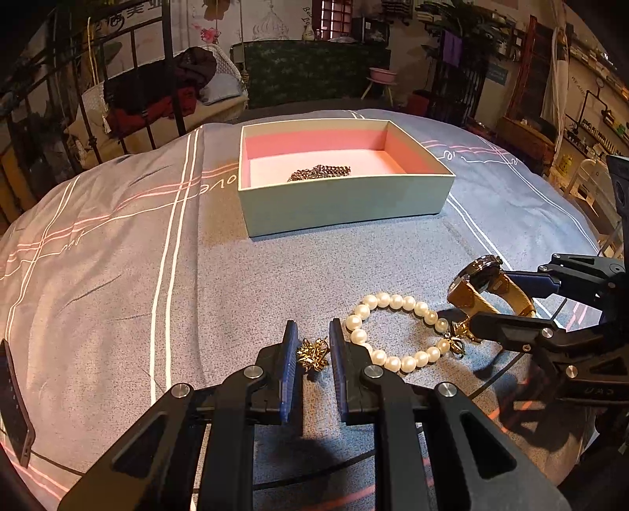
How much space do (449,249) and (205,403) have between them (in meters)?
0.219

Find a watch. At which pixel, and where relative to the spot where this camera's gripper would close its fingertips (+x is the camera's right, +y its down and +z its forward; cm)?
(484, 275), offset (10.2, -2.8, -1.2)

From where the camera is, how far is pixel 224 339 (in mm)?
143

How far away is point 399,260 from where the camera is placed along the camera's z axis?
187 millimetres

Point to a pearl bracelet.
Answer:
(395,302)

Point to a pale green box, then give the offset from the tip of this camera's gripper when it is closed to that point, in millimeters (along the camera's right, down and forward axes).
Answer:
(342, 204), offset (24, -85, 67)

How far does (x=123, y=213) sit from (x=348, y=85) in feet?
9.655

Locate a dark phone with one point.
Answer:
[14, 401]

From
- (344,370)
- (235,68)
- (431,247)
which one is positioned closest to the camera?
(344,370)

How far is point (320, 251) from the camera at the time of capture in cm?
19.1

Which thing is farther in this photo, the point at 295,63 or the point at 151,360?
the point at 295,63

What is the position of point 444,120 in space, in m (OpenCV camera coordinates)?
(1.207, -1.344, 1.707)

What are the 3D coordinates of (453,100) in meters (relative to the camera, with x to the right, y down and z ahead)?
(1.348, -1.593, 1.626)

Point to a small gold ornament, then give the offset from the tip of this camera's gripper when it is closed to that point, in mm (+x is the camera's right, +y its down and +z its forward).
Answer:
(313,354), offset (0, 12, -11)

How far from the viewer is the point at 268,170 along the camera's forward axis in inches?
10.63

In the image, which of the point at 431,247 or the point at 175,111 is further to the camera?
the point at 175,111

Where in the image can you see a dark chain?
(320, 172)

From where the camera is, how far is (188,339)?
5.68 inches

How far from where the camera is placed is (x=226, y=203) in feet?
0.772

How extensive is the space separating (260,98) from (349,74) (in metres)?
1.121

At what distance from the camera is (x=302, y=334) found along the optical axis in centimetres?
14.5

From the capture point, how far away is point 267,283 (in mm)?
171

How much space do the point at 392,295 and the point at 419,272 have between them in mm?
36
